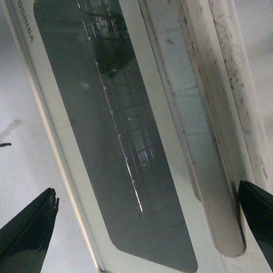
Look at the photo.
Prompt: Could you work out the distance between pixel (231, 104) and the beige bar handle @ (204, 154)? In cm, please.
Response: approx. 2.7 centimetres

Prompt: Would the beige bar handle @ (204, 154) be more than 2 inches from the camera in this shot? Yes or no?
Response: yes

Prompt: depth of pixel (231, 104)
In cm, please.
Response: approx. 10.3 centimetres

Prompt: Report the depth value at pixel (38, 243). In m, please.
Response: approx. 0.080 metres

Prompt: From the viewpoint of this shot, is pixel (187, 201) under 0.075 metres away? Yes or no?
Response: no

